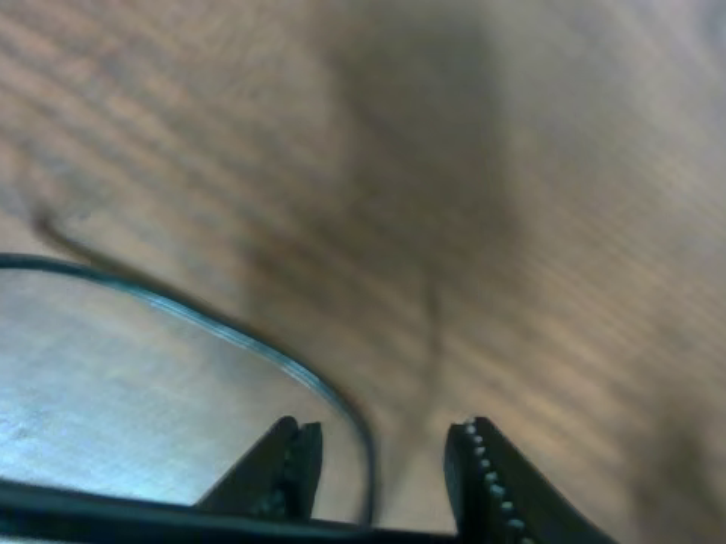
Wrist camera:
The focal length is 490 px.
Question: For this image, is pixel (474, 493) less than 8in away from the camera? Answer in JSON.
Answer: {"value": true}

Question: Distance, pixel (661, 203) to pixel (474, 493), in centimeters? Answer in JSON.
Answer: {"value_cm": 18.9}

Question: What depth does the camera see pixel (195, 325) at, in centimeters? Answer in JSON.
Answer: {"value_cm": 15.6}

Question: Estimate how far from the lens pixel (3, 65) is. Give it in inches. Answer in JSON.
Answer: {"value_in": 5.6}

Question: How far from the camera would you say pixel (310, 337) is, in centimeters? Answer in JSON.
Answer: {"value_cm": 16.7}

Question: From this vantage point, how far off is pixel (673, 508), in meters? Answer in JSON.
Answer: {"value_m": 0.214}

